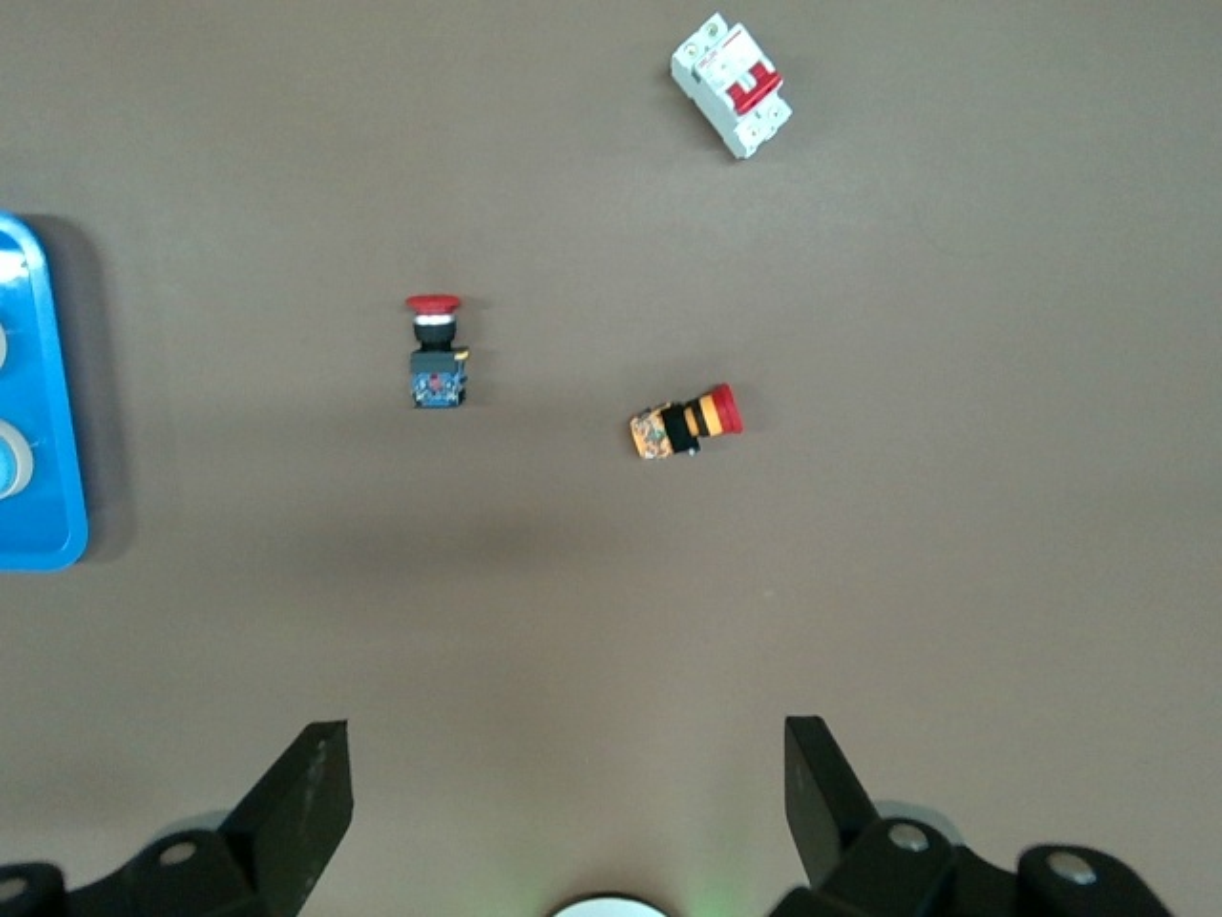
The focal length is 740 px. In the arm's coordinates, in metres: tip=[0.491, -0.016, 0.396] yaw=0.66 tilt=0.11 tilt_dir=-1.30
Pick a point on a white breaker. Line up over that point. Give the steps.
White breaker: at (722, 71)
Where the gripper would land: (617, 425)
Error right in the picture ≈ 0.067 m
Error up in the picture ≈ 0.227 m
Picture right, in the arm's axes = (cos(yaw), sin(yaw)) = (cos(0.66), sin(0.66)) = (0.790, 0.613)
Picture up, in the arm's axes = (-sin(yaw), cos(yaw)) = (-0.613, 0.790)
Move = error right × picture right + error up × picture up = 0.067 × (0.790, 0.613) + 0.227 × (-0.613, 0.790) = (-0.086, 0.220) m
New position = tip + move = (0.491, -0.016) + (-0.086, 0.220) = (0.405, 0.204) m
Length of the move = √((-0.086)² + 0.220²) = 0.236 m
Lined up before moving (within 0.02 m)? 0.236 ≥ 0.02, so no
